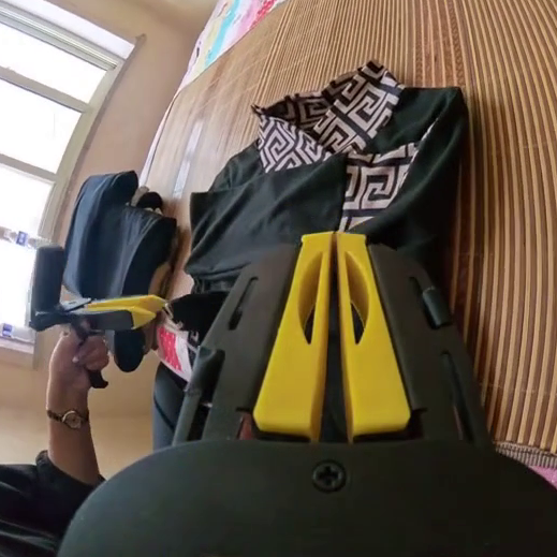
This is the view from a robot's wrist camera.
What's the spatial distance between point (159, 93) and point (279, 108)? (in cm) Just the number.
173.7
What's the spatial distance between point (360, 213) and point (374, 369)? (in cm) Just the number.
25.4
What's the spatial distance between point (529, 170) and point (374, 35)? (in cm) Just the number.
34.8
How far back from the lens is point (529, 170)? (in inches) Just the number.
7.1
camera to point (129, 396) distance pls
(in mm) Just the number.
1658
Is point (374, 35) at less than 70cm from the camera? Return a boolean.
True
